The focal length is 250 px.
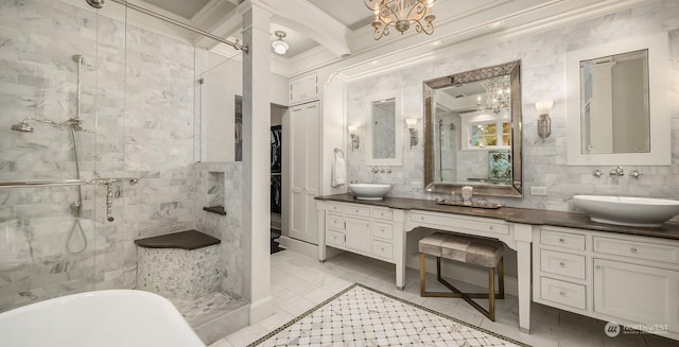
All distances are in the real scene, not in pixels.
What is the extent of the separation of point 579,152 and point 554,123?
0.32 meters

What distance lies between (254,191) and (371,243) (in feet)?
4.68

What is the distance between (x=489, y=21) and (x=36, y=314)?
11.9 ft

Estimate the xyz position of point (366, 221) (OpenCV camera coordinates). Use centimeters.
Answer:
(30, 54, 286)

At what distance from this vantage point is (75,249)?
2.15 m

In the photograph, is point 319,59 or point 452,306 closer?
point 452,306

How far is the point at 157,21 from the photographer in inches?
103

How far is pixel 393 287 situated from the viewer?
8.80 feet

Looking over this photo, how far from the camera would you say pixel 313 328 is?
199cm

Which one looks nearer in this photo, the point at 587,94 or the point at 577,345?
the point at 577,345

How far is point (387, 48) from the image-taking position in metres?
2.85

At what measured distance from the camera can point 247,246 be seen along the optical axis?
6.88ft

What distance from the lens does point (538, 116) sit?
2.38m

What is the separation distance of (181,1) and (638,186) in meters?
4.33

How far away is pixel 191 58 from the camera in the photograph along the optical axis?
294 cm

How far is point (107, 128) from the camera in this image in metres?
2.36

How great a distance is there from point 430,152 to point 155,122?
3.04m

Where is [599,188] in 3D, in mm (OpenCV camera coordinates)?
(2181, 124, 2129)

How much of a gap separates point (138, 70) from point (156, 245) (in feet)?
5.71

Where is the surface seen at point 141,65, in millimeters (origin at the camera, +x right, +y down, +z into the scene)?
(-2001, -1094, 2570)

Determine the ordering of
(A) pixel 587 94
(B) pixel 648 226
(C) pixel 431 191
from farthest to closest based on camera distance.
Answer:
(C) pixel 431 191 > (A) pixel 587 94 > (B) pixel 648 226

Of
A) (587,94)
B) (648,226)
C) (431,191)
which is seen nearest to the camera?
(648,226)

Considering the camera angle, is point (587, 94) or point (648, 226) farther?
point (587, 94)
